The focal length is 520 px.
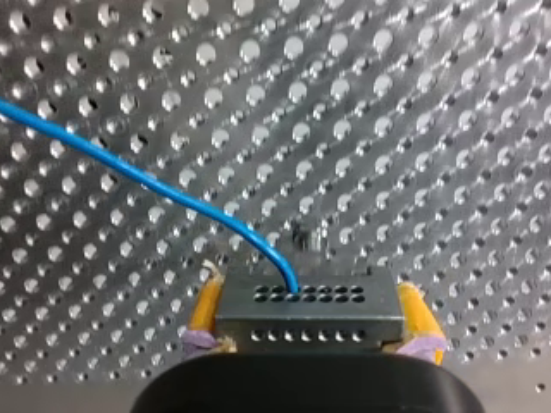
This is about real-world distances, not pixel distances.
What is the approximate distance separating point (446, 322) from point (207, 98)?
0.607 feet

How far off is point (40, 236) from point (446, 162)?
8.56 inches

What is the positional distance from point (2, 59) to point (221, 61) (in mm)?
100

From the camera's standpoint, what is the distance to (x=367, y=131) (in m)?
0.251

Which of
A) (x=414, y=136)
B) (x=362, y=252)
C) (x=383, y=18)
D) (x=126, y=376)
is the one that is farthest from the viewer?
(x=126, y=376)

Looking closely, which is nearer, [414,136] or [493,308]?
[414,136]

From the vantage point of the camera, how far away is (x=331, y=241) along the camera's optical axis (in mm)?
279

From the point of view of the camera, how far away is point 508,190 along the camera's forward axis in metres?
0.260

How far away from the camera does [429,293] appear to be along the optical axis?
290 millimetres

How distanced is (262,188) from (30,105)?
11.7 centimetres

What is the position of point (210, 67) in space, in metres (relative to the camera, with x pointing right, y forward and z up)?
(-0.030, 0.243, 0.064)

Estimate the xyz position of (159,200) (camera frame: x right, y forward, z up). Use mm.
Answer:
(-60, 274, 3)

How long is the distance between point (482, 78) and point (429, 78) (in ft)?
0.080

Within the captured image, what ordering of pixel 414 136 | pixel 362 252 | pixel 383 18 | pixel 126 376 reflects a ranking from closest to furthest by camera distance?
pixel 383 18 → pixel 414 136 → pixel 362 252 → pixel 126 376

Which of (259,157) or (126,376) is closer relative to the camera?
(259,157)

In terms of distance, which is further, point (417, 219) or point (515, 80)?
point (417, 219)

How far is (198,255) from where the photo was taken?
0.287 meters

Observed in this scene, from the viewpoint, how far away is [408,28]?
229mm

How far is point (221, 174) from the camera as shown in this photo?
10.42 inches

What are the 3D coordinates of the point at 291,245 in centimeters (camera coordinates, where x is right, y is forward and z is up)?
(0.9, 28.1, -2.1)

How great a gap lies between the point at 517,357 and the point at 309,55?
218mm

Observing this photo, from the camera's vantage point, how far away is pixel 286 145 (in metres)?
0.257

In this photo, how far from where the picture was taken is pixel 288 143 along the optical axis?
10.09 inches
